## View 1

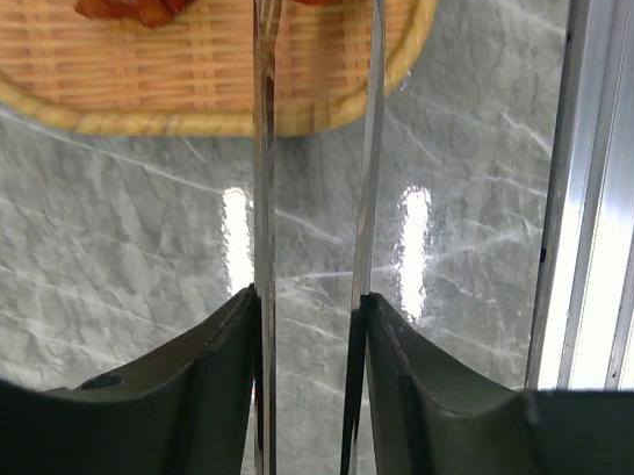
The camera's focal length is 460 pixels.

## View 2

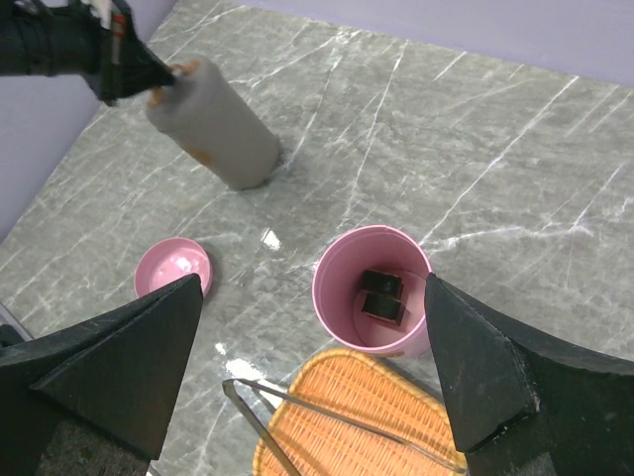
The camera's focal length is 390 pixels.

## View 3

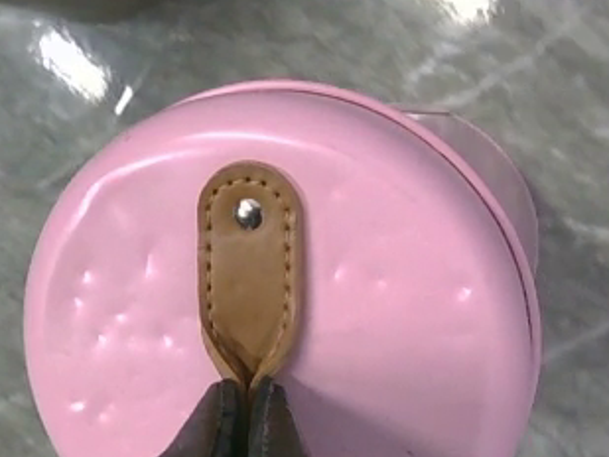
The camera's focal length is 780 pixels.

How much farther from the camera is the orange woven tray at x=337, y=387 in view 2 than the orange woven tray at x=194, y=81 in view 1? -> 25.1 centimetres
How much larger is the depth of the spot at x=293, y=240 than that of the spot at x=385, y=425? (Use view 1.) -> 14.0 centimetres
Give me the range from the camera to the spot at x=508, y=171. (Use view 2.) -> 48.1 centimetres
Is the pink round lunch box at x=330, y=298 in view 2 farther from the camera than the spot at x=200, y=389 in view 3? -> yep
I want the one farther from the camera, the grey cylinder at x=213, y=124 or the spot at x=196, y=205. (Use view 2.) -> the spot at x=196, y=205
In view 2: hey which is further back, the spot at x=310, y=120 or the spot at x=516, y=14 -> the spot at x=310, y=120
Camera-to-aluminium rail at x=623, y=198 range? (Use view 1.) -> 22.3 centimetres
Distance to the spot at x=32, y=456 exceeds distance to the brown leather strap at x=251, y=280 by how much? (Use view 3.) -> 22.8 centimetres
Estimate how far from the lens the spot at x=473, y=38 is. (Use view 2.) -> 54.1 centimetres
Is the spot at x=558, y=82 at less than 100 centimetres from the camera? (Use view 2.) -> yep
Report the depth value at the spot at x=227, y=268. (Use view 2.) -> 56.1 centimetres
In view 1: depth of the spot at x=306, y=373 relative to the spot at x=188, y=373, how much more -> 16.6 centimetres
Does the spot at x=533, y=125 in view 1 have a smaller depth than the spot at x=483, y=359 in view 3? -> nope
